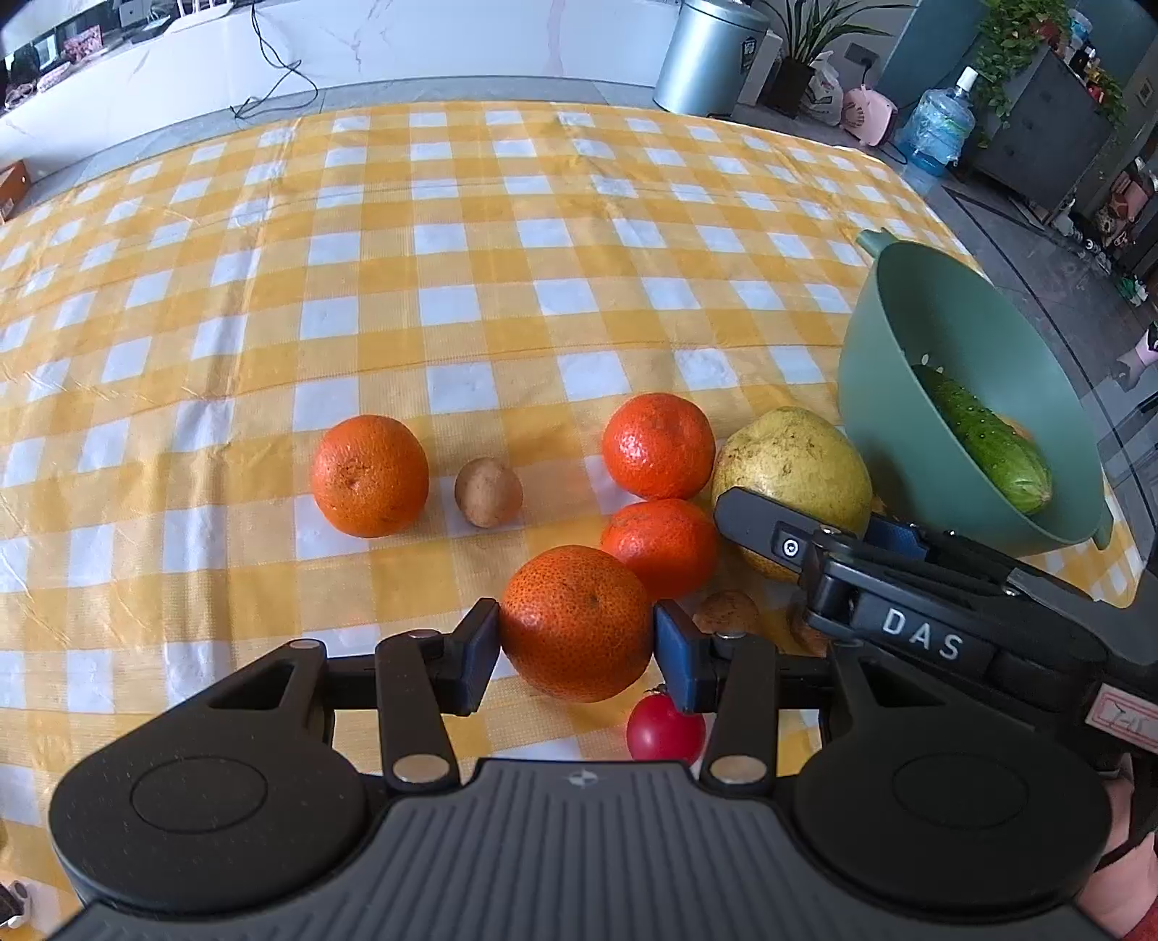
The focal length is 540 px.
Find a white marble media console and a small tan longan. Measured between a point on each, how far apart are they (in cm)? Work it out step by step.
White marble media console: pixel (544, 34), depth ≈ 115.9 cm
Small tan longan: pixel (488, 491), depth ≈ 19.7 cm
Difference in the image plane ≈ 130.4 cm
Depth difference = 115.9 - 19.7 = 96.2 cm
Straight-line distance = √(difference in the image plane² + depth difference²) = √(130.4² + 96.2²) = 162.0 cm
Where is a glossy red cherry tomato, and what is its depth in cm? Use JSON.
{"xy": [661, 733], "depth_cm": 16.9}
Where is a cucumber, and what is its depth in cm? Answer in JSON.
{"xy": [1007, 459], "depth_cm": 18.0}
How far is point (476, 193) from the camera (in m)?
0.31
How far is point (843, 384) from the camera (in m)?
0.26
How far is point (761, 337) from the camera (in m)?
0.30
